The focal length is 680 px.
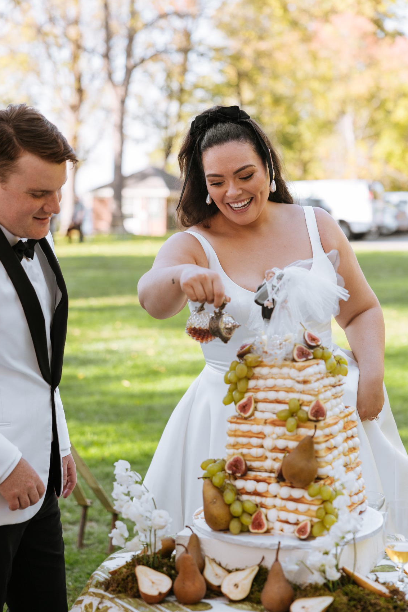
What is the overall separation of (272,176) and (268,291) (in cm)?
92

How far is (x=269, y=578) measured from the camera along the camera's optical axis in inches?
70.0

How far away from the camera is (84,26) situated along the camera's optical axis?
99.7 ft

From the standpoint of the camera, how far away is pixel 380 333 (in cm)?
289

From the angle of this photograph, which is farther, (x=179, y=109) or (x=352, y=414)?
(x=179, y=109)

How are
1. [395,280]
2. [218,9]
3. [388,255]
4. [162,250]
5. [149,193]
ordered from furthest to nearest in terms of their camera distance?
[149,193] > [218,9] > [388,255] > [395,280] > [162,250]

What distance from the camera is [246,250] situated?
2761mm

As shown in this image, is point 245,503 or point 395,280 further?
point 395,280

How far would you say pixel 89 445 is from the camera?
6277mm

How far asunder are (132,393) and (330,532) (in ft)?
20.8

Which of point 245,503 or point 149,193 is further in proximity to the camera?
point 149,193

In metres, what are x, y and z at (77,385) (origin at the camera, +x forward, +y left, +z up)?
(8.18, 1.52, -0.96)

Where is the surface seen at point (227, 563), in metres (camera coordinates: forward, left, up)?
(1.92, -0.07, -0.73)

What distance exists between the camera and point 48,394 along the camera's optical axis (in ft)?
7.63

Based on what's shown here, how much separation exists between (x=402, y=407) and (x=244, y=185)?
5.13 m

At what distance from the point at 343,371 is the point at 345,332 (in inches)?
37.7

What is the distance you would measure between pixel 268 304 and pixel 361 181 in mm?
27148

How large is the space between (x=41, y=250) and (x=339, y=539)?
1435mm

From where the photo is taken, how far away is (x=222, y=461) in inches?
79.9

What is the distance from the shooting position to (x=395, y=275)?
616 inches

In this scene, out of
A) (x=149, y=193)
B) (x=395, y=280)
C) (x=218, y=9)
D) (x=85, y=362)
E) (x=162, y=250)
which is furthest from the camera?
(x=149, y=193)

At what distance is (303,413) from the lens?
1.87 meters

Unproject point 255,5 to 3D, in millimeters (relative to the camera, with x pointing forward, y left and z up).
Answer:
(30986, -2331, 13615)
